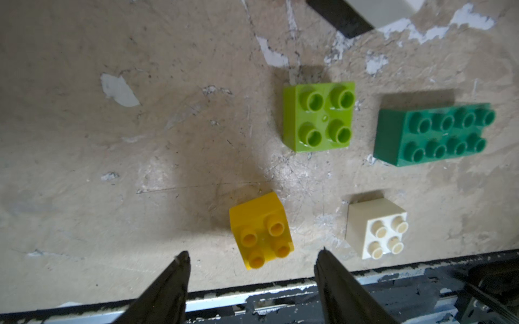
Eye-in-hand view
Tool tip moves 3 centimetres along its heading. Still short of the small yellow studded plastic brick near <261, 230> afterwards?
no
